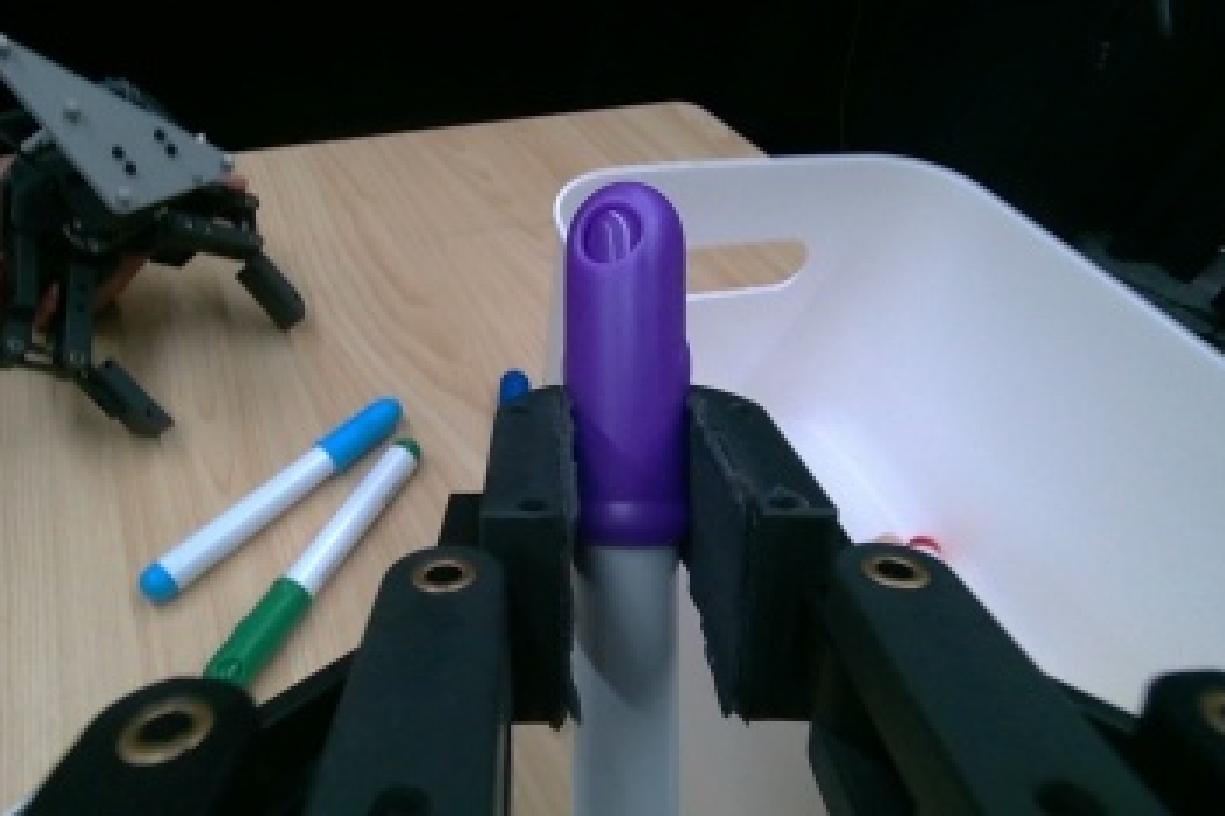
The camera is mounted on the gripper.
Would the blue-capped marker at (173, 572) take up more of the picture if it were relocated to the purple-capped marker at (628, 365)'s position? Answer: yes
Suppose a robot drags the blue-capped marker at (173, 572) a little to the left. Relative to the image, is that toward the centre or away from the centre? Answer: away from the centre
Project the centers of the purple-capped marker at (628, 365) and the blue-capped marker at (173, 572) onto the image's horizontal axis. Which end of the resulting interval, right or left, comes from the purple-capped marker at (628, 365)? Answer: right
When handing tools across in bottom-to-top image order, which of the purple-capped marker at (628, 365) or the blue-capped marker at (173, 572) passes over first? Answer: the blue-capped marker
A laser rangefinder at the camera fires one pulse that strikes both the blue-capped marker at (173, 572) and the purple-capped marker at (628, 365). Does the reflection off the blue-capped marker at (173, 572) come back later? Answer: yes
